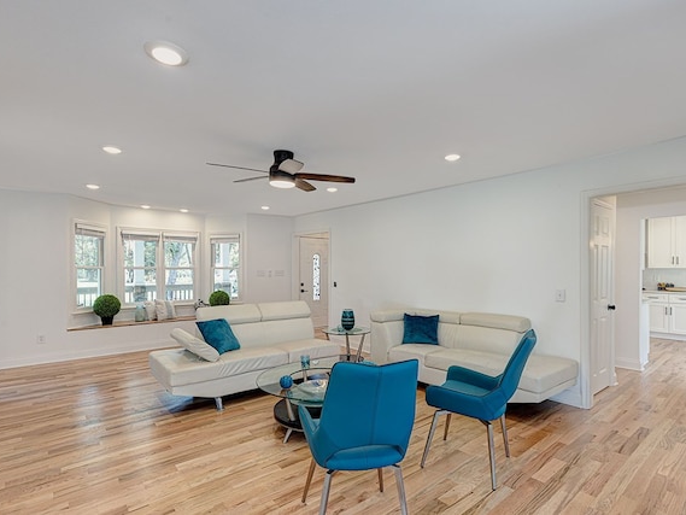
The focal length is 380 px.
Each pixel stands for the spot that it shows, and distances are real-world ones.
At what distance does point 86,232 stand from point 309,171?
4.17 m

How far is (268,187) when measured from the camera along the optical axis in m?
5.06

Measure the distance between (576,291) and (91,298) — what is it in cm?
690

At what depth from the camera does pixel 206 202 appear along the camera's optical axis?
610 centimetres

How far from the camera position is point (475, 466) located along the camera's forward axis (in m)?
2.78

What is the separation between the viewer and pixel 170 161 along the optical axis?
3713 millimetres

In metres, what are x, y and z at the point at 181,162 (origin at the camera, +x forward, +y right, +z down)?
(3.76, -1.63, -0.96)

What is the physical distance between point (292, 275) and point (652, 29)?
22.4 ft

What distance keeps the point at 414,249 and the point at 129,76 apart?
14.2 ft

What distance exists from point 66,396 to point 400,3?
4.89 m

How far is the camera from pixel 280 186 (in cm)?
349

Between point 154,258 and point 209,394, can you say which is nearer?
point 209,394

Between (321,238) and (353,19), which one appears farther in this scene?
(321,238)

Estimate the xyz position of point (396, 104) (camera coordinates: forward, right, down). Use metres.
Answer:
(2.49, 0.34, -1.00)

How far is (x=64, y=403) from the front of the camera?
3.89 metres

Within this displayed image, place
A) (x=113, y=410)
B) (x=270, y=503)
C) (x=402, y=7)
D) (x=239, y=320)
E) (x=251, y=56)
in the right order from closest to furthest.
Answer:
1. (x=402, y=7)
2. (x=251, y=56)
3. (x=270, y=503)
4. (x=113, y=410)
5. (x=239, y=320)

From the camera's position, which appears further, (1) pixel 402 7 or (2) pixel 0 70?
(2) pixel 0 70

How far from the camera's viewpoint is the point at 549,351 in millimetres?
4184

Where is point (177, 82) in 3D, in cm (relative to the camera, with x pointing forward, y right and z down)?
(214, -95, -100)

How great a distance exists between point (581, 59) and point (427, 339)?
349cm

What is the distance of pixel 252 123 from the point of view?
9.07 feet

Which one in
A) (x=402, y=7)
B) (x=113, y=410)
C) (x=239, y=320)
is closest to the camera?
(x=402, y=7)

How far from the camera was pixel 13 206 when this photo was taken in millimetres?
5169
